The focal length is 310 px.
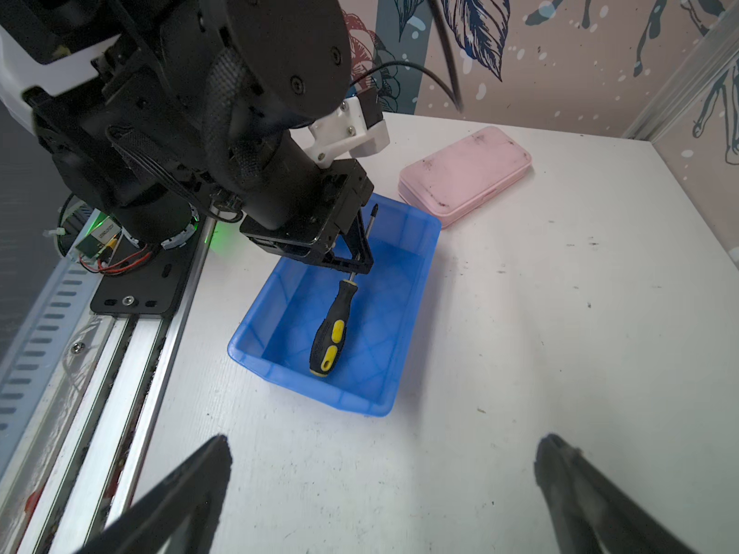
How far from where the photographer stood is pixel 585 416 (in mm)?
300

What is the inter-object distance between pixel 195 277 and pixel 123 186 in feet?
0.353

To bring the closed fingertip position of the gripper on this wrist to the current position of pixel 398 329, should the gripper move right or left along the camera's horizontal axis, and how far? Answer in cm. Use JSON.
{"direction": "right", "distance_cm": 2.6}

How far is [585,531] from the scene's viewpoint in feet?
0.251

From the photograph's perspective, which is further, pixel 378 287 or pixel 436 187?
pixel 436 187

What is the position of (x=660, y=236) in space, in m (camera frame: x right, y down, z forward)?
(0.427, -0.055, 0.433)

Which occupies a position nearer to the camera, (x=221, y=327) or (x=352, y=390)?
(x=352, y=390)

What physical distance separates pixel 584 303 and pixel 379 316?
25.3 cm

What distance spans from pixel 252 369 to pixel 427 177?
11.61 inches

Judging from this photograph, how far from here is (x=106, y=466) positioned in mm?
252

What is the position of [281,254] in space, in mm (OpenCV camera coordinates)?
(-67, -16, 243)

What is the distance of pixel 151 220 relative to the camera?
0.306 metres

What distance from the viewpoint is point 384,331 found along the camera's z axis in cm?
32.2

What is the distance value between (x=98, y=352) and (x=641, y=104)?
2.901 feet

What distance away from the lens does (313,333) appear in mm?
314

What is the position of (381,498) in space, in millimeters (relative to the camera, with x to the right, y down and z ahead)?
(11, 168, 255)

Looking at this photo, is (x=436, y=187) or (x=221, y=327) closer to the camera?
(x=221, y=327)

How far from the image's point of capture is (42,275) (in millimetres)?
318

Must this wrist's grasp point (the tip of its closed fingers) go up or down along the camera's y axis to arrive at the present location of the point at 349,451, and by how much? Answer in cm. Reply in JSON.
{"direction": "down", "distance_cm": 9.0}

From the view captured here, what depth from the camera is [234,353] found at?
0.788 ft

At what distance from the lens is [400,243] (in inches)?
14.47

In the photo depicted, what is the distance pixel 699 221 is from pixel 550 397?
1.355 feet

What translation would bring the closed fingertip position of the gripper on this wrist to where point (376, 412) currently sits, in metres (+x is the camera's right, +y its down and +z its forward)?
(0.000, 0.043, 0.135)

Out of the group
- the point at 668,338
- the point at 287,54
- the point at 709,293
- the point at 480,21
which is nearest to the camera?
the point at 287,54

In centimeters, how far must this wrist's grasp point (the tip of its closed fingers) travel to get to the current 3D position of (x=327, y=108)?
12.1

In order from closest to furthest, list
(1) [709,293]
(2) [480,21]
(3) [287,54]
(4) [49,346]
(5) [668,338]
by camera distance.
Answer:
(3) [287,54], (4) [49,346], (5) [668,338], (1) [709,293], (2) [480,21]

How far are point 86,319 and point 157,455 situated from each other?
0.464ft
